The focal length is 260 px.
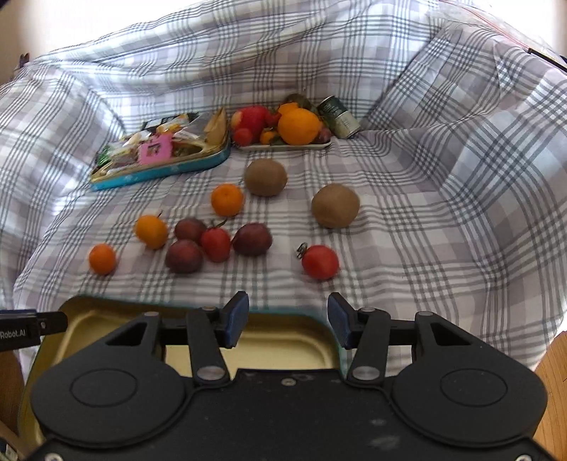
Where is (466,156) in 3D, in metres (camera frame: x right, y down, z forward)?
(0.216, -0.092, 0.264)

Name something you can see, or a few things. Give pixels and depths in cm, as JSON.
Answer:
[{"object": "green can", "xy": [338, 121], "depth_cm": 51.1}, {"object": "small tomato", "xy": [320, 261], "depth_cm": 24.9}]

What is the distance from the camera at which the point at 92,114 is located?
0.460 metres

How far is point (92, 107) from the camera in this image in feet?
1.504

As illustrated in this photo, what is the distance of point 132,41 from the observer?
381mm

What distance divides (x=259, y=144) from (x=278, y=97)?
0.159m

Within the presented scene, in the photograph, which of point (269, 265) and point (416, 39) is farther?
point (416, 39)

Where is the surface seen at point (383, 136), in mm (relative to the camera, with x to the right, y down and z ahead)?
(164, -169, 428)

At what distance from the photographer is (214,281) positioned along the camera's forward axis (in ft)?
0.863

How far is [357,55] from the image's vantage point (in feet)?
1.440

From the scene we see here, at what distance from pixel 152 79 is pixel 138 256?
1.304 ft

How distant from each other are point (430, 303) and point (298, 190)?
23.0 cm

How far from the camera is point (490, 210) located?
0.255m

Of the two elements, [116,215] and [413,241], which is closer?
[413,241]

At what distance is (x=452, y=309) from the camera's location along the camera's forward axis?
225 mm

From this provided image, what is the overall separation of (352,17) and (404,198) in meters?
0.379

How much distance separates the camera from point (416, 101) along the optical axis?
38.8cm

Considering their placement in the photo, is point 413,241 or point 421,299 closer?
point 421,299
